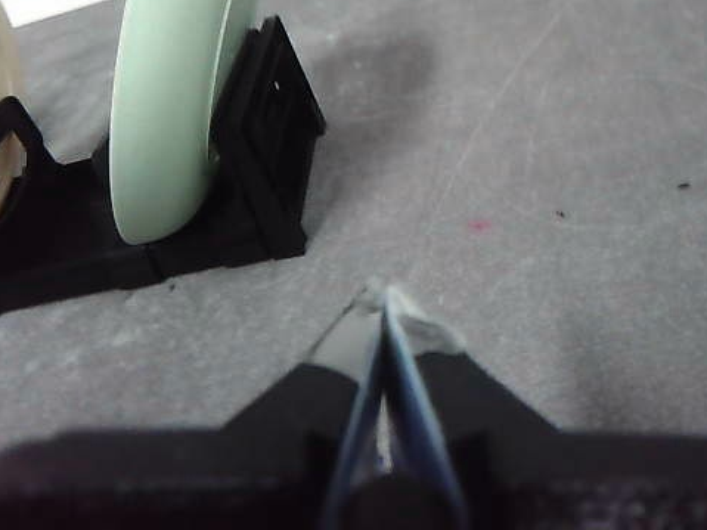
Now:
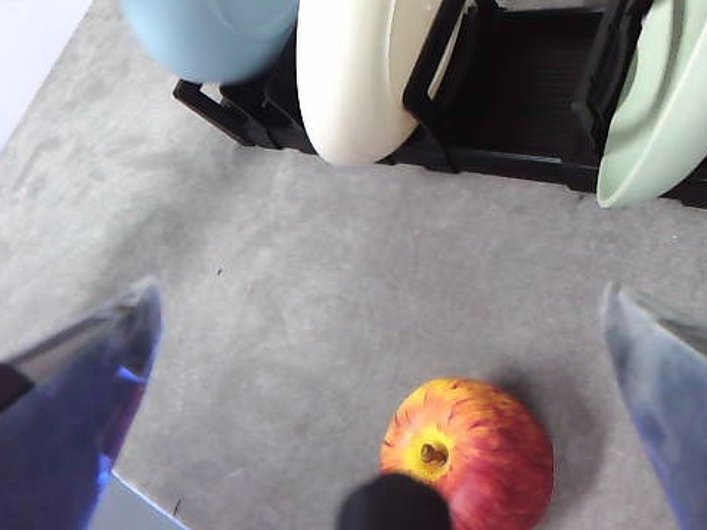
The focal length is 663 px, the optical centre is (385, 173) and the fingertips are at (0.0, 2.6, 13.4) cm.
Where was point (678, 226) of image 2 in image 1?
[221, 286]
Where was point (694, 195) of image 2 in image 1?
[235, 257]
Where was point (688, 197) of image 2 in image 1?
[230, 259]
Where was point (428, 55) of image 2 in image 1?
out of view
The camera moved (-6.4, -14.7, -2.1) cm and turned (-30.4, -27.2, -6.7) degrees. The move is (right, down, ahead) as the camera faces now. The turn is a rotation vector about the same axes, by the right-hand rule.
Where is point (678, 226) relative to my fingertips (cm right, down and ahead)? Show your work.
Same point in image 1: (221, 286)
Lens distortion: small
With the camera's turn undone = (221, 286) rotated by (30.4, 27.2, 6.7) degrees = (559, -86)
Parallax in y = -86 - 226 = -312 px
Pixels from centre = -86 - 173 = -259 px
Depth = (focal length × move down - pixels from centre × move ahead) / parallax = (663 × (-14.7) - (-259) × (-2.1)) / (-312) = (-9746.1 - 543.9) / (-312) = -10290 / (-312) = 33.0 cm
Right of the camera = (x - centre x) × depth / focal length = (678 - 385) × 33.0 / 663 = 14.6 cm
Down from the camera = (y - centre y) × depth / focal length = (226 - 173) × 33.0 / 663 = 2.6 cm
Offset = (right, down, depth) - fingertips = (14.6, 2.6, 33.0) - (0.0, 2.6, 13.4) = (14.6, 0.0, 19.6) cm
Is that point where the fingertips would close? no
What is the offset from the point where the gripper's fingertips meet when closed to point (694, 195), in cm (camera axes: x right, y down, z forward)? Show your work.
Same point in image 1: (235, 257)
Lens distortion: small
With the camera's turn undone = (235, 257) rotated by (30.4, 27.2, 6.7) degrees = (578, -119)
Parallax in y = -119 - 195 = -314 px
Pixels from centre = -119 - 173 = -292 px
Depth = (focal length × move down - pixels from centre × move ahead) / parallax = (663 × (-14.7) - (-292) × (-2.1)) / (-314) = (-9746.1 - 613.2) / (-314) = -10359.3 / (-314) = 33.0 cm
Right of the camera = (x - centre x) × depth / focal length = (694 - 385) × 33.0 / 663 = 15.4 cm
Down from the camera = (y - centre y) × depth / focal length = (195 - 173) × 33.0 / 663 = 1.1 cm
Offset = (right, down, depth) - fingertips = (15.4, 1.1, 33.0) - (0.0, 2.6, 13.4) = (15.4, -1.5, 19.6) cm
Is that point where the fingertips would close? no
